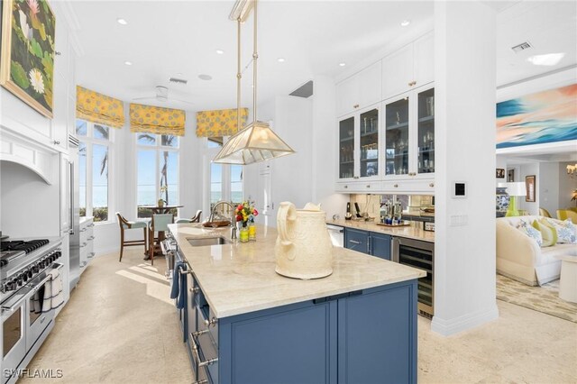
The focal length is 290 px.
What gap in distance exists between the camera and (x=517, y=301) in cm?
335

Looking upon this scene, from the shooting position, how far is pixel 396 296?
1.52 m

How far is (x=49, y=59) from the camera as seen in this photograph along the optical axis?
100.0 inches

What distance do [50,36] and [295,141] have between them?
3.83 metres

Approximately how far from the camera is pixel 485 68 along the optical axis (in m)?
2.83

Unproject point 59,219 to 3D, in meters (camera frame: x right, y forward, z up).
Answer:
(-2.29, 2.87, -0.27)

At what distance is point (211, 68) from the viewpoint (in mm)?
4461

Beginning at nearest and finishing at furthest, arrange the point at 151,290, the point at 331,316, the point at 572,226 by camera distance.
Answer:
the point at 331,316 < the point at 151,290 < the point at 572,226

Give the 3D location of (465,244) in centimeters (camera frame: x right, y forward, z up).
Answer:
(166, 270, -50)

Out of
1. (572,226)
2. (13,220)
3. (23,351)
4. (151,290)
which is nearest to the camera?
(23,351)

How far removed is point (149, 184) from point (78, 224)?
121 inches

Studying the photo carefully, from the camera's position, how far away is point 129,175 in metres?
6.34

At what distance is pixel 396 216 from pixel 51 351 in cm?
392

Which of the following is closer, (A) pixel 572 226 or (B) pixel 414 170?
(B) pixel 414 170

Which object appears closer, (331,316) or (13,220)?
(331,316)

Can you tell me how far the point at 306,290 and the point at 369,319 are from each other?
1.35ft

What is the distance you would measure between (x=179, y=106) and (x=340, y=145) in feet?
12.9

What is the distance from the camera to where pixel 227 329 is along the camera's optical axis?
1.14 m

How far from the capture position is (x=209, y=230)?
3256mm

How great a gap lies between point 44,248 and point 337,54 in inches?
151

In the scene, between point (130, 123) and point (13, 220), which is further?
point (130, 123)

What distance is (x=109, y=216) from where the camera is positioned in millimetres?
6125

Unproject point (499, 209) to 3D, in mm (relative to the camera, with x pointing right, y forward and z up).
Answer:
(5109, 6957, -425)
